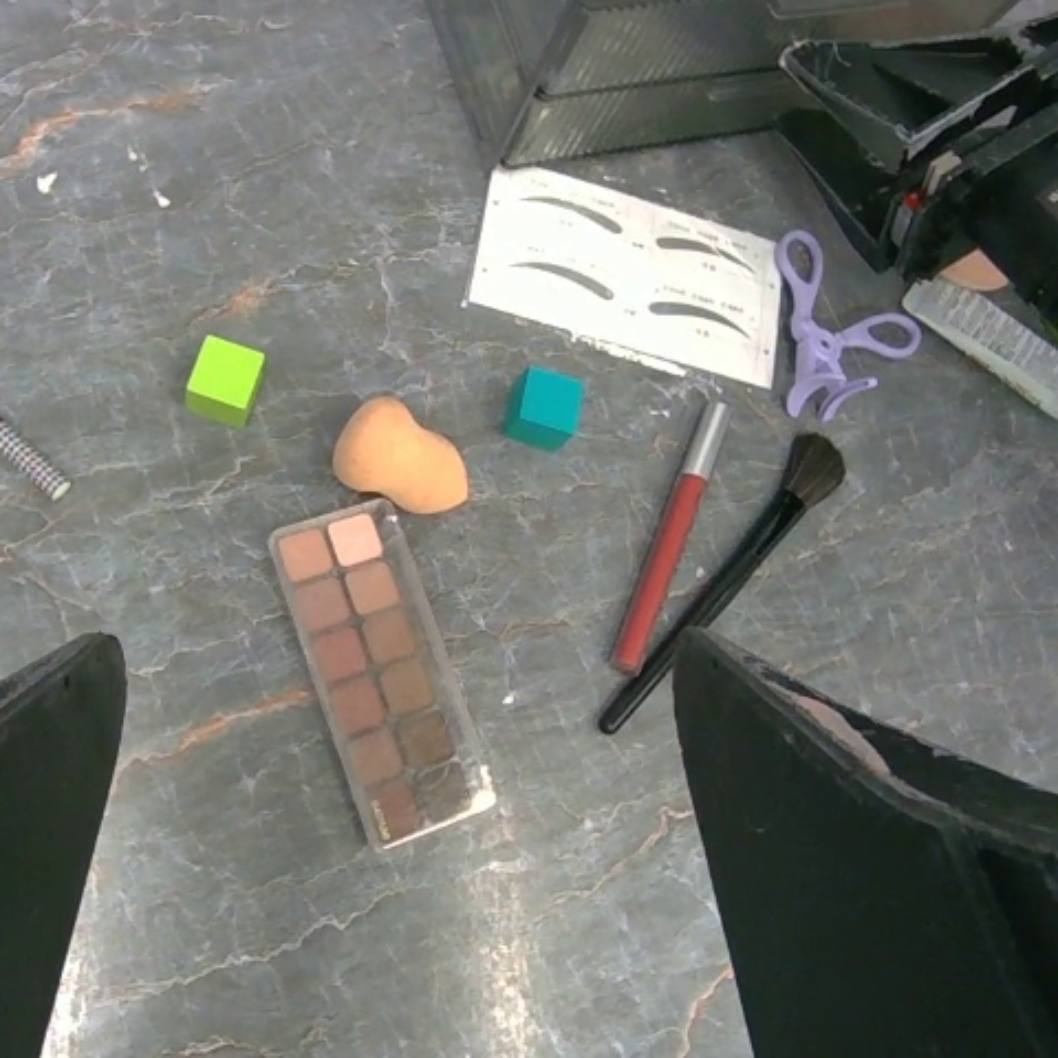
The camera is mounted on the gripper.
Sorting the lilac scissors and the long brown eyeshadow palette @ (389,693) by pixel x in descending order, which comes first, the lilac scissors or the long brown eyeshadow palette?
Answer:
The lilac scissors.
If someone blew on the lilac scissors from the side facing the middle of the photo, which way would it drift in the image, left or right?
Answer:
Right.
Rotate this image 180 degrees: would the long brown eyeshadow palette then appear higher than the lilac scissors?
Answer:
Yes.
